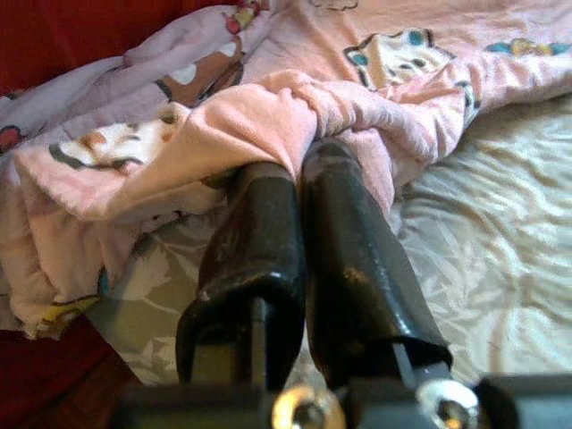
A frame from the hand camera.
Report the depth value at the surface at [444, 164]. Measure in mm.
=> 472 mm
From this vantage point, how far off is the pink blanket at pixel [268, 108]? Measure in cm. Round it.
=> 8 cm
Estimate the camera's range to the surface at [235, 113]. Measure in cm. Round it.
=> 8 cm
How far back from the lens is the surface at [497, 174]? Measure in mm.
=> 466 mm
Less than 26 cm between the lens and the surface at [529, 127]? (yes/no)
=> no
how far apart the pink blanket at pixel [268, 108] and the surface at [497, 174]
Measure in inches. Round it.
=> 19 in
